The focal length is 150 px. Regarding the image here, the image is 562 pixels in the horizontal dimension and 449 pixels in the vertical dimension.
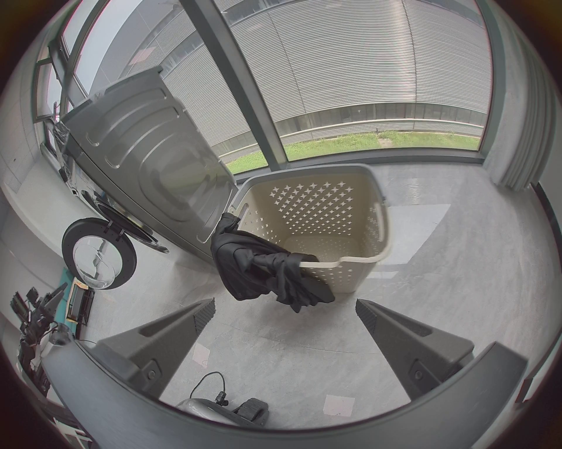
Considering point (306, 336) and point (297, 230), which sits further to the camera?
point (297, 230)

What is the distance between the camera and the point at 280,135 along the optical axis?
0.861m

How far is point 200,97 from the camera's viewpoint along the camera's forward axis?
0.670 m

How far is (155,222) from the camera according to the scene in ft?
1.169

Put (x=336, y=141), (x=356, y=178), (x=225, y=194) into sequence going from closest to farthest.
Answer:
(x=356, y=178), (x=225, y=194), (x=336, y=141)

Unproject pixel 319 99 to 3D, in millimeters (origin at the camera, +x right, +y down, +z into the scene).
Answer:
(198, -653, 642)

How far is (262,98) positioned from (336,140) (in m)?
0.492

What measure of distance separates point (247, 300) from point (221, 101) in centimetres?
105.3

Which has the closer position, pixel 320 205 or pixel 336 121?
pixel 320 205

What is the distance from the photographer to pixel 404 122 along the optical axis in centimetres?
60.7

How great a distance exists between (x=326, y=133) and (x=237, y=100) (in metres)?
0.523

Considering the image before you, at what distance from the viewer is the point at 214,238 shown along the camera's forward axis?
0.334m

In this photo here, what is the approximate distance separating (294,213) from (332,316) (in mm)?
395

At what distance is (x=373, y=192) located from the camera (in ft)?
1.041

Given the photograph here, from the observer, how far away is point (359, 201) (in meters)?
0.408

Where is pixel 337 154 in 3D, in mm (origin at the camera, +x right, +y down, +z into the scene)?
(355, -447, 884)

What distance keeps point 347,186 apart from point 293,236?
14.40 inches

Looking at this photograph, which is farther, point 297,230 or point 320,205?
point 297,230

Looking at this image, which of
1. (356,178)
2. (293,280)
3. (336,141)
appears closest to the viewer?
(293,280)

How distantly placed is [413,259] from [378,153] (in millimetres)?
656

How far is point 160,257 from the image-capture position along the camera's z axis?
101.1 cm

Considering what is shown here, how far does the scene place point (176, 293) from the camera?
2.459ft

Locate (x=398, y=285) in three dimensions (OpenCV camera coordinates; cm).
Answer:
(41.0, 21.6, 43.1)
